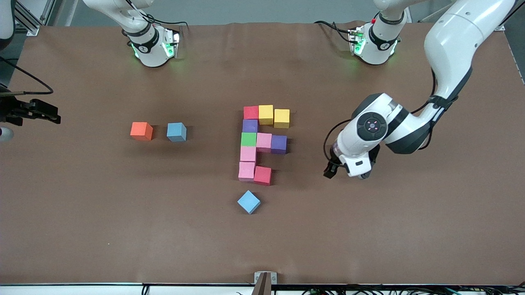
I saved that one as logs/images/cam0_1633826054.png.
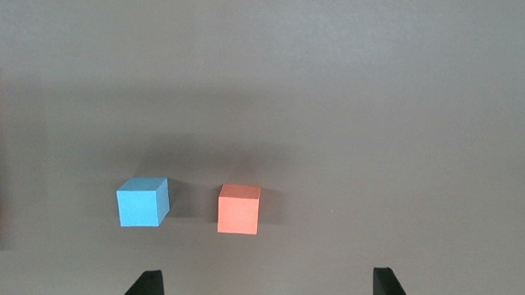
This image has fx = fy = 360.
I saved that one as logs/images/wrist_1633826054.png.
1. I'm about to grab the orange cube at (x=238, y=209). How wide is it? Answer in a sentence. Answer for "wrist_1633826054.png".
From the image, the width of the orange cube at (x=238, y=209) is estimated at 64 millimeters.
